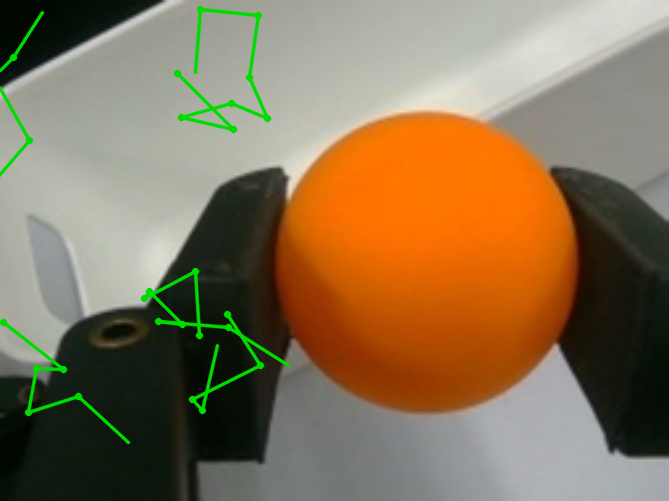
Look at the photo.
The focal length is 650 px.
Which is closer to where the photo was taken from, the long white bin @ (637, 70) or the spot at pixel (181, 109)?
the long white bin @ (637, 70)
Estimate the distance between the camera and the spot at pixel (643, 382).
The spot at pixel (643, 382) sits about 7.5 centimeters away.
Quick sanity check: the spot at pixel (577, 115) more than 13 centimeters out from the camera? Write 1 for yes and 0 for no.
1
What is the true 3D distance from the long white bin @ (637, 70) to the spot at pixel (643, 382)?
approx 11.9 centimeters
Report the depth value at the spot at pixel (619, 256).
About 7.7 centimeters from the camera.
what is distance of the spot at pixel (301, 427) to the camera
Approximately 23.6 centimeters.
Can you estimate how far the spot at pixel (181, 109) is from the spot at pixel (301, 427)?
Around 12.3 centimeters, point to point.
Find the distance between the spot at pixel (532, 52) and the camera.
Around 27.3 centimeters.
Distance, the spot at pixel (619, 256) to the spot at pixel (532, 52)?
Somewhere around 21.9 centimeters.
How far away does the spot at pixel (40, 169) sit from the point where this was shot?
The depth is 22.7 centimeters.
